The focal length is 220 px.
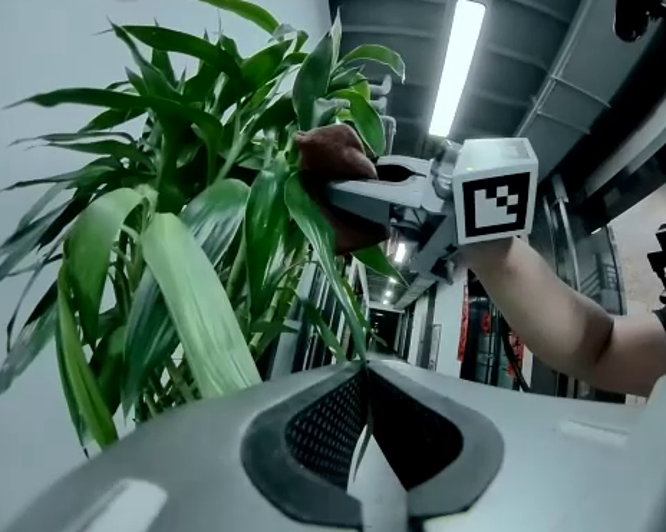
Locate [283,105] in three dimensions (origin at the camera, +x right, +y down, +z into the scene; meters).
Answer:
(-0.074, -0.217, 0.254)

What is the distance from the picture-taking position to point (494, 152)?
5.06 inches

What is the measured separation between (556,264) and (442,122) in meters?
1.60

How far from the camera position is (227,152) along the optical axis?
0.27 m

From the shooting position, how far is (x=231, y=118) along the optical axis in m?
0.27

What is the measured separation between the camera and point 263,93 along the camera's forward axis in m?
0.26

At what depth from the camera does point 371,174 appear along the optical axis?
0.20 m

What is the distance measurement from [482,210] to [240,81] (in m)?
0.34

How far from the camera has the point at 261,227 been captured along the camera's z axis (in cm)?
18.3

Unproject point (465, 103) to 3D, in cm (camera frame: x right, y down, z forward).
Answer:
(121.4, -155.6, 150.8)

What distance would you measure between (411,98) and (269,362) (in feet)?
8.49

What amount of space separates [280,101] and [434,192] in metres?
0.24

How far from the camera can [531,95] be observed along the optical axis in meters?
1.09

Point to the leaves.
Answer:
[193, 280]

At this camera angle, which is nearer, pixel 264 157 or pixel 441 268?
pixel 441 268

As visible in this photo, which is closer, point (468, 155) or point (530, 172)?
point (530, 172)

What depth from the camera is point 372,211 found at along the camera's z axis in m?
0.19

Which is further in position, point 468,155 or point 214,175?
point 214,175
